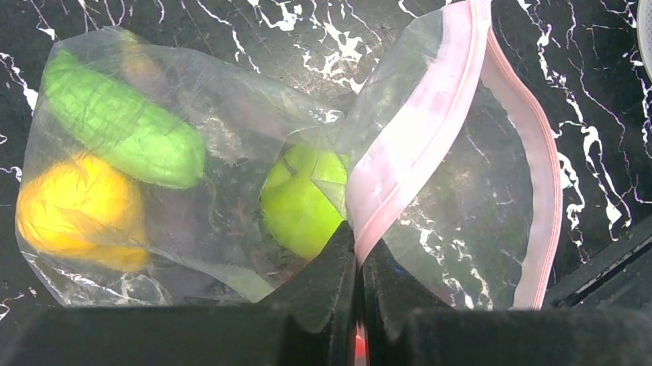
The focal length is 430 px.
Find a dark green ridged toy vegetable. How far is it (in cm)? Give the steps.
Position in the image: (138, 137)
Opposite edges: (100, 157), (141, 94)
Size in pixels = √((141 - 100)² + (157 - 94)²) = 75 px
Real size ≈ 4.6 cm
Distance = focal length · real size / size in pixels = 430 · 4.6 / 75 = 26.4 cm
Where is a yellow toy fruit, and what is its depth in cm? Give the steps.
Position in the image: (80, 204)
Opposite edges: (20, 193), (142, 220)
Size in pixels = √((142 - 20)² + (220 - 193)²) = 125 px
Real size ≈ 7.0 cm
Distance = focal length · real size / size in pixels = 430 · 7.0 / 125 = 24.1 cm
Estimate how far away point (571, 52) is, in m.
0.39
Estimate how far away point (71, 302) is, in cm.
28.3
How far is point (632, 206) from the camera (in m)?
0.41
